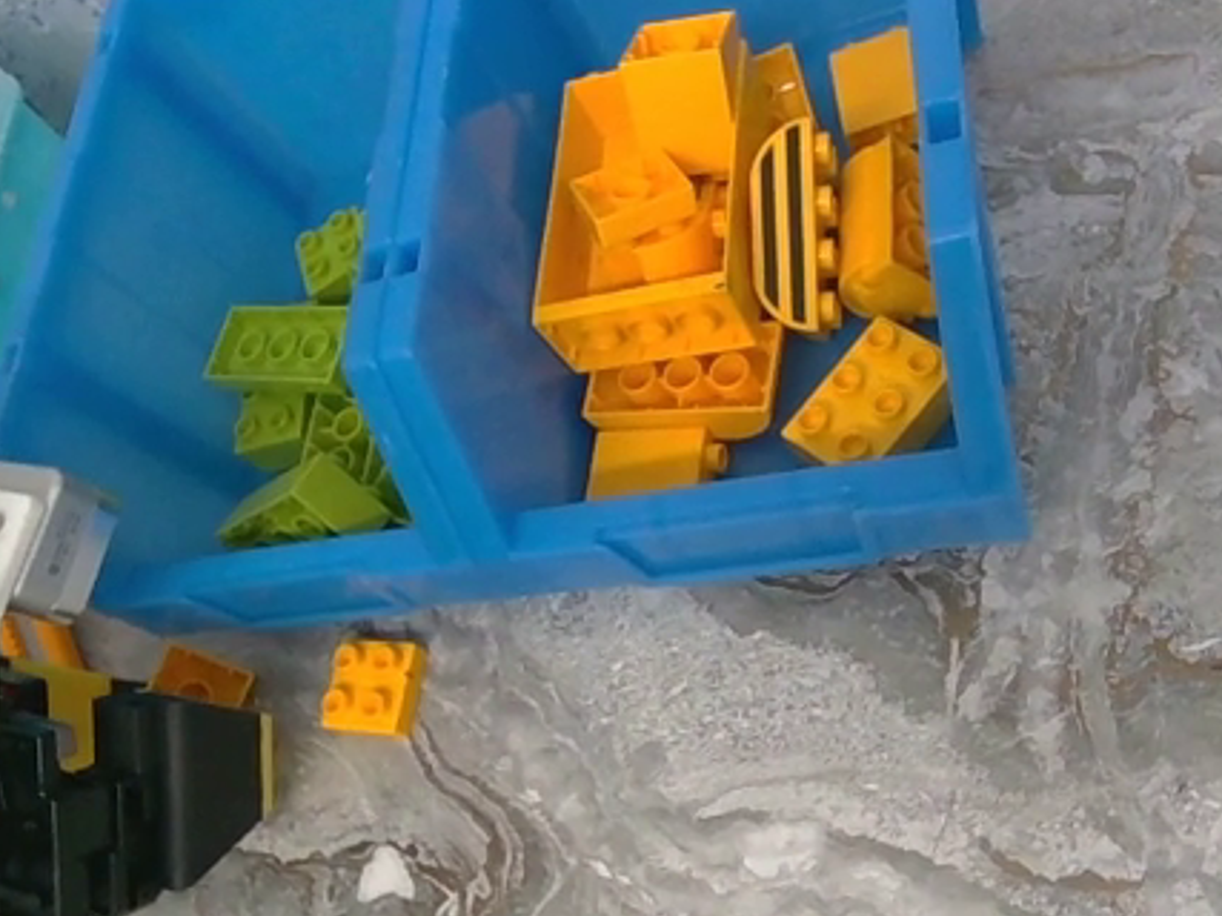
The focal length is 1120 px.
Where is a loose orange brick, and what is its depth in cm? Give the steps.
Pixel: (373, 682)
Endpoints: (370, 733), (377, 639)
Apparent span = √((377 − 370)² + (733 − 639)²) = 94 px
Real span ≈ 3.2 cm
Distance from the camera = focal length × real span / apparent span = 1120 × 3.2 / 94 = 38.1 cm
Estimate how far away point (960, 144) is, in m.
0.24
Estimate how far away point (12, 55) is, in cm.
57.3
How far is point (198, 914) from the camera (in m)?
0.39
